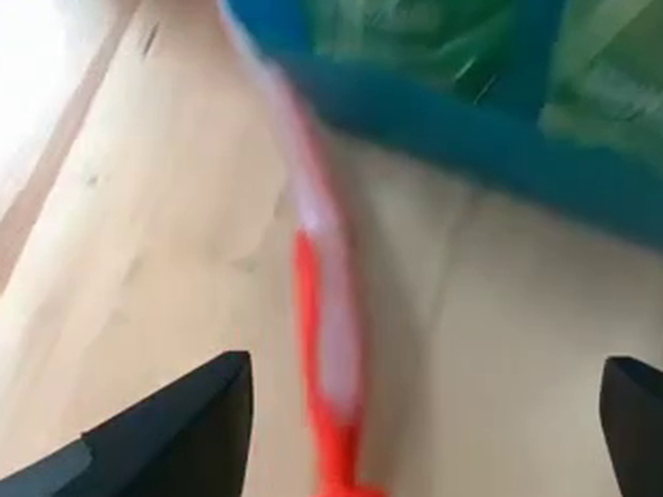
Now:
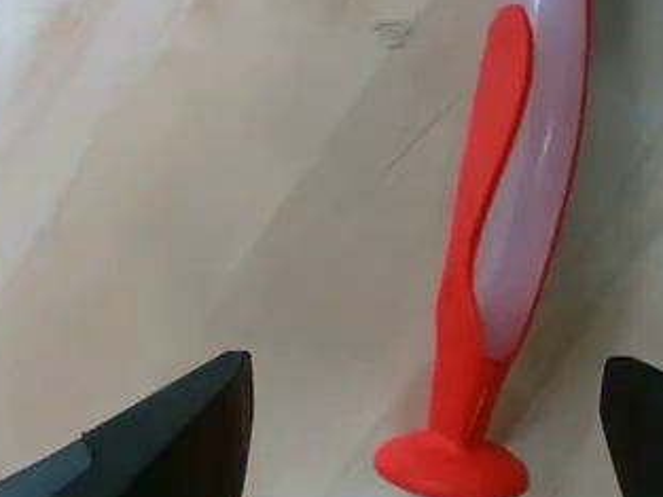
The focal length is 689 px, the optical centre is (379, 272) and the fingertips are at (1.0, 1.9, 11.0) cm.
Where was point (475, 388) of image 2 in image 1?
[340, 446]
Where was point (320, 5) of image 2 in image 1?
[197, 260]
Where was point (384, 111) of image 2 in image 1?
[250, 308]
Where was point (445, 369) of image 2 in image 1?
[320, 440]
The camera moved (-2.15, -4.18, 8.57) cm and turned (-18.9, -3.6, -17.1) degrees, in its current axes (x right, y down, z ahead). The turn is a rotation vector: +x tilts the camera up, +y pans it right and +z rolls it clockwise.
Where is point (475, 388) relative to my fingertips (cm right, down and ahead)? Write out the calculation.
Match in image 1: (340, 446)
Lens distortion: small
Without the rotation = (340, 446) rotated by (18.9, 3.6, 17.1) degrees = (369, 206)
Parallax in y = 206 - 388 = -182 px
Pixels from centre = 206 - 272 = -66 px
Depth = (focal length * move down - pixels from centre * move ahead) / parallax = (689 * (-4.18) - (-66) * 8.57) / (-182) = (-2880.02 - (-565.62)) / (-182) = -2314.4 / (-182) = 12.7 cm
Right of the camera = (x - centre x) * depth / focal length = (475 - 379) * 12.7 / 689 = 1.8 cm
Down from the camera = (y - centre y) * depth / focal length = (388 - 272) * 12.7 / 689 = 2.1 cm
Offset = (right, down, depth) - fingertips = (1.8, 2.1, 12.7) - (1.0, 1.9, 11.0) = (0.8, 0.2, 1.7) cm
Between the fingers? no
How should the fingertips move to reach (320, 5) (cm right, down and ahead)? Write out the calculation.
Match in image 1: (197, 260)
Lens distortion: small
Without the rotation = (197, 260) rotated by (18.9, 3.6, 17.1) degrees = (278, -24)
Parallax in x = 278 - 320 = -42 px
Pixels from centre = 278 - 379 = -101 px
Depth = (focal length * move right - pixels from centre * move ahead) / parallax = (689 * (-2.15) - (-101) * 8.57) / (-42) = (-1481.35 - (-865.57)) / (-42) = -615.78 / (-42) = 14.7 cm
Right of the camera = (x - centre x) * depth / focal length = (320 - 379) * 14.7 / 689 = -1.3 cm
Down from the camera = (y - centre y) * depth / focal length = (5 - 272) * 14.7 / 689 = -5.7 cm
Offset = (right, down, depth) - fingertips = (-1.3, -5.7, 14.7) - (1.0, 1.9, 11.0) = (-2.3, -7.6, 3.7) cm
Between the fingers? no
